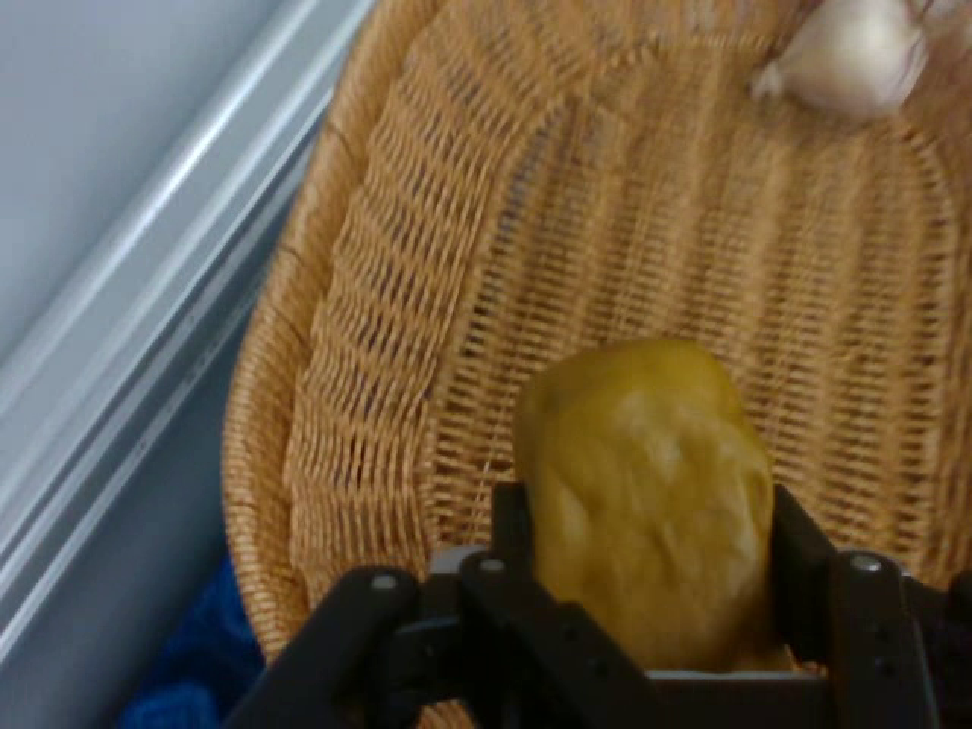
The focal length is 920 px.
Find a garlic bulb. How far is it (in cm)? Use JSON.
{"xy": [849, 59], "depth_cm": 32.9}
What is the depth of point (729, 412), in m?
0.164
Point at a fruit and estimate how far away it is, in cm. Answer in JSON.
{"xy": [646, 486], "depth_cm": 15.5}
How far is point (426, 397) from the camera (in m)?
0.326
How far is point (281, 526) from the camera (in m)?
0.266
